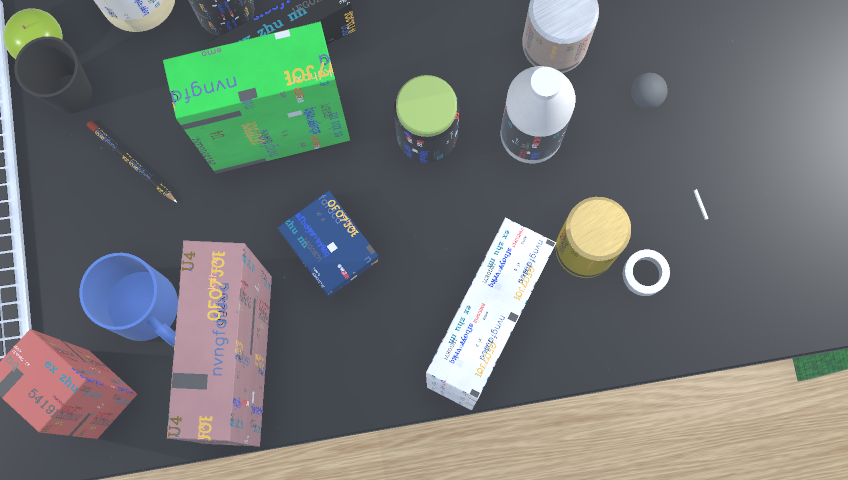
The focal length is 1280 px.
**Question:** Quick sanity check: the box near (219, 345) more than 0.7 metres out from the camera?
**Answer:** Yes.

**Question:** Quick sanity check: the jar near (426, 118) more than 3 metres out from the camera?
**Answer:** No.

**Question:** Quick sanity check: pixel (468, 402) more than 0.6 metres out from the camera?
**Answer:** Yes.

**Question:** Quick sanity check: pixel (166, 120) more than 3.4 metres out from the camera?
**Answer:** No.

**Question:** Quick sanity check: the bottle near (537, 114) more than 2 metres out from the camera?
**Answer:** No.

